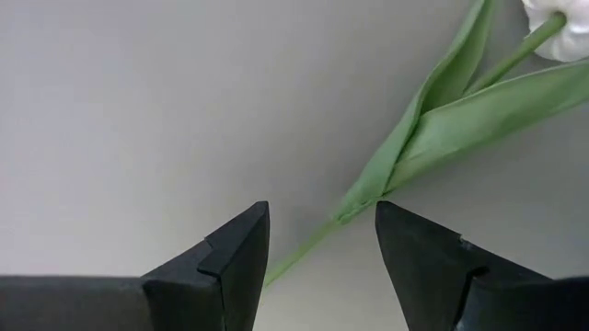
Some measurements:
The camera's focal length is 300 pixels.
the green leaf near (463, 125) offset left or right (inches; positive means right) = +1.6
